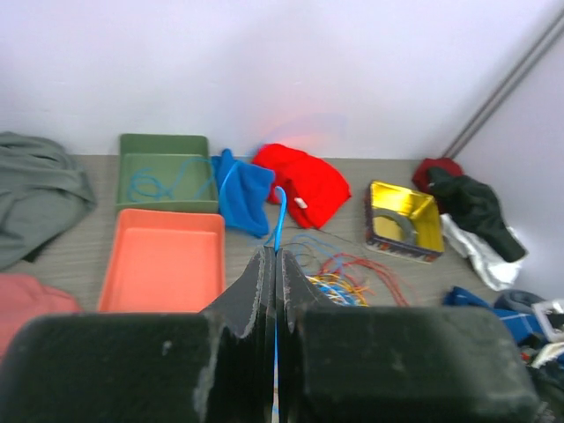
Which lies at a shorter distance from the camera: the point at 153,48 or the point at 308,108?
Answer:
the point at 153,48
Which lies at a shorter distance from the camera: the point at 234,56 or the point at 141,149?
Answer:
the point at 234,56
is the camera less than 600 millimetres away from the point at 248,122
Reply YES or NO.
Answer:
NO
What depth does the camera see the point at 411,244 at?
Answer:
731 millimetres
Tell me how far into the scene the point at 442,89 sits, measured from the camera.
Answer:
808 millimetres
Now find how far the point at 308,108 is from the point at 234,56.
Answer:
208 millimetres
